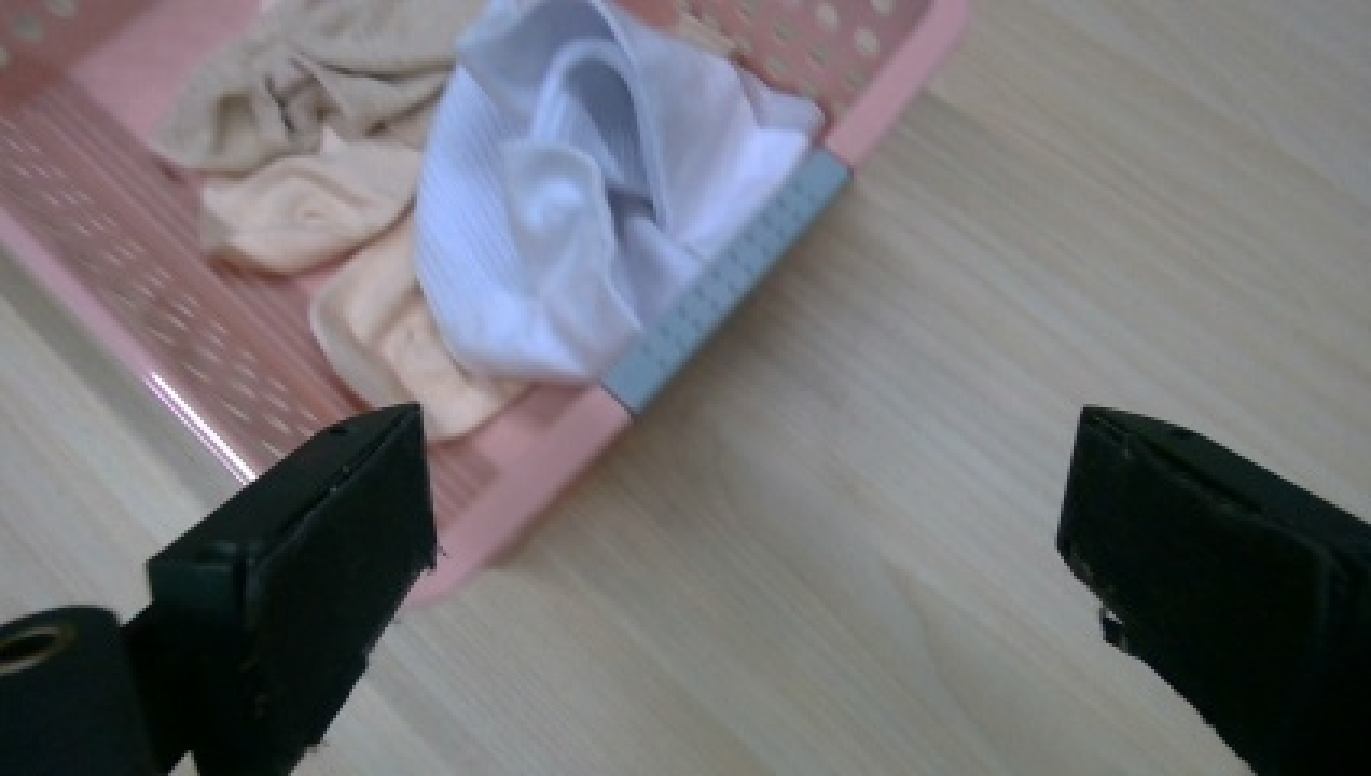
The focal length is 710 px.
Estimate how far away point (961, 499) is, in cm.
22.5
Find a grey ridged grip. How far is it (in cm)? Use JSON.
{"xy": [732, 279], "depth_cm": 15.8}
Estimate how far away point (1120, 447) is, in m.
0.080
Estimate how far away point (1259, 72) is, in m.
0.273
